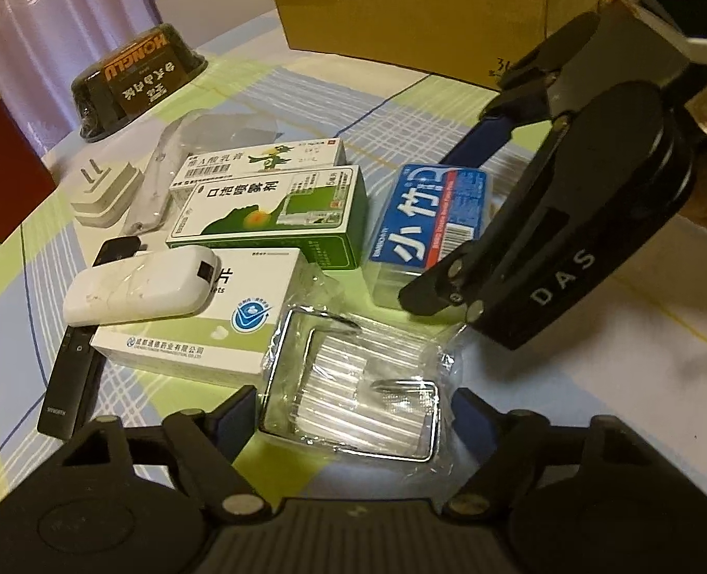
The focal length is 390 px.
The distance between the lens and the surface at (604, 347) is 0.16 m.
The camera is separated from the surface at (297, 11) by 0.37 m.
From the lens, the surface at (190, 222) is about 0.22 m away.
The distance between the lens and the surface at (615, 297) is 0.17 m.
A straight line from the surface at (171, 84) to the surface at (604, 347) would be 0.54 m long.
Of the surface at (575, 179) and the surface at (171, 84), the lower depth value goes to the surface at (575, 179).
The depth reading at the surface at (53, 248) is 0.29 m.
